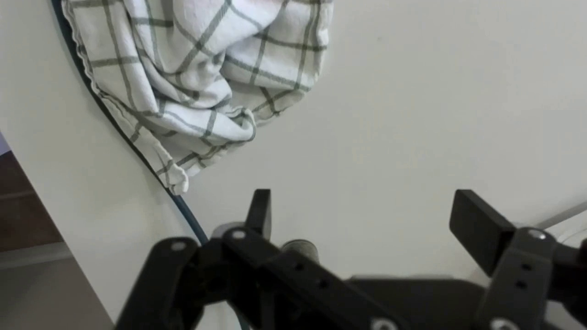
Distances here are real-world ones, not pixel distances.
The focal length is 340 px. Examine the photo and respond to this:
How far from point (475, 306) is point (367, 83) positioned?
25.1cm

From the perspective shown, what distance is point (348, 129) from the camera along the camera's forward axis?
327mm

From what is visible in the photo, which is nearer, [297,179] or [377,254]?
[297,179]

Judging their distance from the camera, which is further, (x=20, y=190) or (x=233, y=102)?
(x=20, y=190)

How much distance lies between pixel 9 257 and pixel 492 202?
160.8cm

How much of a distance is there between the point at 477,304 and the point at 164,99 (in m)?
0.235

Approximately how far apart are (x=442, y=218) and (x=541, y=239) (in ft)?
0.918

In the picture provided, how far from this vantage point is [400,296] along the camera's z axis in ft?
0.291

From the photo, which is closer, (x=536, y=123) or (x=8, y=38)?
(x=8, y=38)

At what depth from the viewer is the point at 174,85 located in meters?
0.248

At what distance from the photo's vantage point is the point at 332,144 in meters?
0.333

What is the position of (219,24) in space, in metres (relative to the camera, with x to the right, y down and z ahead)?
(-0.050, -0.093, 0.222)

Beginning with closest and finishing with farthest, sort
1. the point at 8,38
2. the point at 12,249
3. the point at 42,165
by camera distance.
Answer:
the point at 8,38 → the point at 42,165 → the point at 12,249

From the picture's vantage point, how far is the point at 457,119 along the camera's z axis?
1.074ft

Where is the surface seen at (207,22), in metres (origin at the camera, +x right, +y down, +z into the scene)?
(-0.057, -0.093, 0.218)

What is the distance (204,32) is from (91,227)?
0.263 meters

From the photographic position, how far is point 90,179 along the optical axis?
0.337 m

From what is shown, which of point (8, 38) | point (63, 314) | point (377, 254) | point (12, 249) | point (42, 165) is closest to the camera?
point (8, 38)

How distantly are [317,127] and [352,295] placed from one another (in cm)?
25.6

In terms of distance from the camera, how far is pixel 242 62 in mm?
274

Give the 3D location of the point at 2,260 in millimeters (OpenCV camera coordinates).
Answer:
(-1096, 353, 1262)

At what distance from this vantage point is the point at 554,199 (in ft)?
1.221

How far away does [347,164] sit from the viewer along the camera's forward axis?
0.344 m
